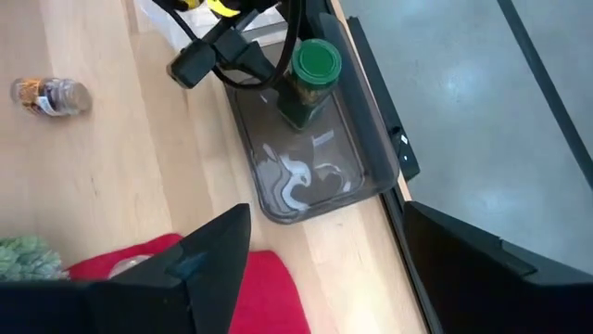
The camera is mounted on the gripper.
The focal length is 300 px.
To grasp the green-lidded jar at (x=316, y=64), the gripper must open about 0.044 m.
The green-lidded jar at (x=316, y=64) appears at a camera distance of 0.270 m.
